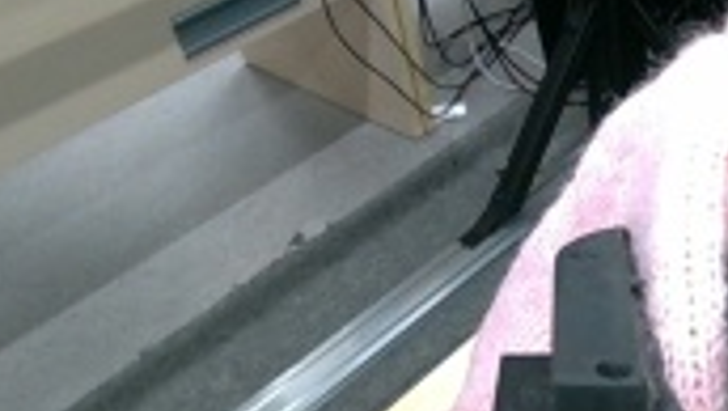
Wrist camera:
1. Checking: how far is point (19,116) from my camera right now? Report lengths in m.
Approximately 1.3 m.
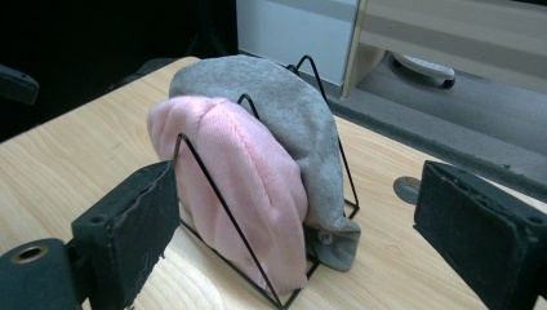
2. Checking: how far is the pink hat at (239,180) from my camera right now? Report lengths in m.
Approximately 0.2 m.
